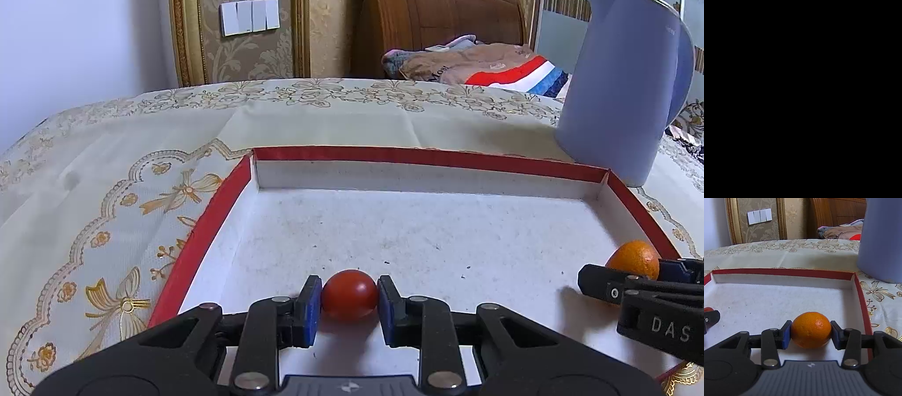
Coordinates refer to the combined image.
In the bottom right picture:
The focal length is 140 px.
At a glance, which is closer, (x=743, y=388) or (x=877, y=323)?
(x=743, y=388)

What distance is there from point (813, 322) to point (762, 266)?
0.27 m

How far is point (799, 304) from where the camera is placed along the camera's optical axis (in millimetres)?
216

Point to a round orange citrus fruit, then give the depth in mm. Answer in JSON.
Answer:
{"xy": [811, 332], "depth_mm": 115}

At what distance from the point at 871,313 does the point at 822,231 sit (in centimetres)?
93.3

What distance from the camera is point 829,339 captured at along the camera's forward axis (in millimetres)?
123

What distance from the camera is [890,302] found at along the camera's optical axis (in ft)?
0.68

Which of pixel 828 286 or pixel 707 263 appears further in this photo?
pixel 707 263

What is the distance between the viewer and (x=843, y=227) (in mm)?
993

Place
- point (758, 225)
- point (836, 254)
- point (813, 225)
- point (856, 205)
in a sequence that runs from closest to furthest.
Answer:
point (836, 254) < point (758, 225) < point (813, 225) < point (856, 205)

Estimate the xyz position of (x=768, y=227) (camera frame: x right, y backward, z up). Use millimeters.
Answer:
(-252, -859, 489)

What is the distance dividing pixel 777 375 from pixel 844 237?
95.6cm

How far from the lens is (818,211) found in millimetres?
939

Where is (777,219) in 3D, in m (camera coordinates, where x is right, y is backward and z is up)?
(-0.196, -0.867, 0.554)

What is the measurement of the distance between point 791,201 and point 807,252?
788 mm

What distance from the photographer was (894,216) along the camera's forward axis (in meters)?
0.19

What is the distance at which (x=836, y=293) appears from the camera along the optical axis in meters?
0.23

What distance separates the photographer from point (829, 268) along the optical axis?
1.018 feet
